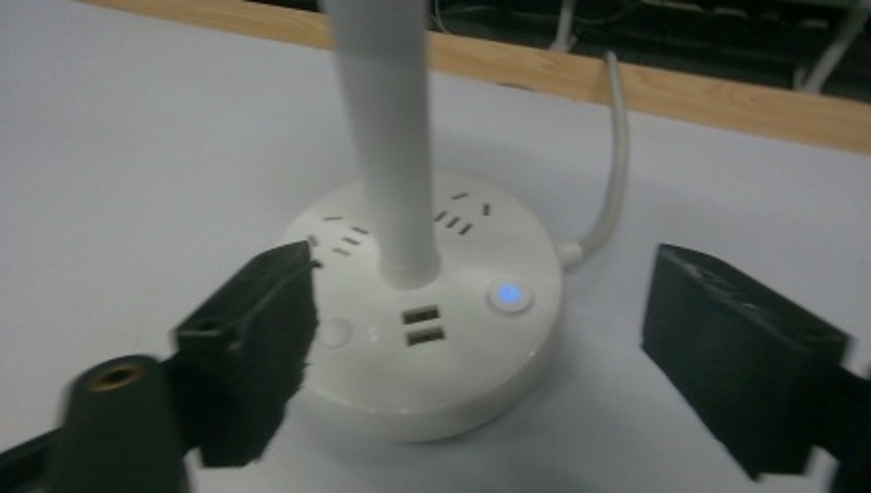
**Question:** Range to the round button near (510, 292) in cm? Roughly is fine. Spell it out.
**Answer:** sixteen centimetres

